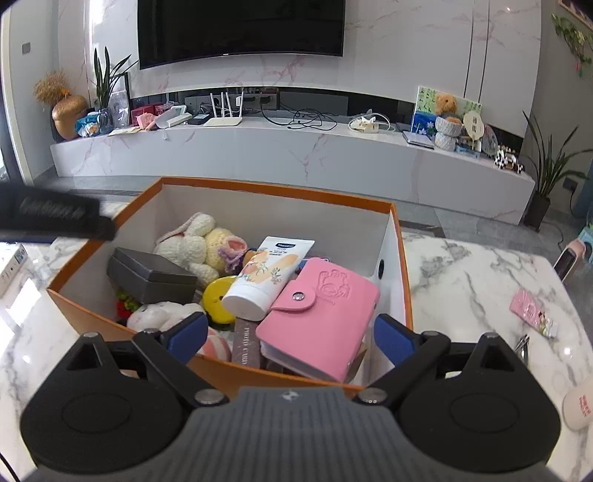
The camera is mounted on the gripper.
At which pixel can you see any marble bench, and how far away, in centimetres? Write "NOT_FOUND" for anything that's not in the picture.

(481, 274), 37.1 centimetres

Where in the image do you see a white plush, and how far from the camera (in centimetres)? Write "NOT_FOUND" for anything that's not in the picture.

(159, 313), 21.4 centimetres

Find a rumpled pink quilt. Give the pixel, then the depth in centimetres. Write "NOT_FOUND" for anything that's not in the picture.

NOT_FOUND

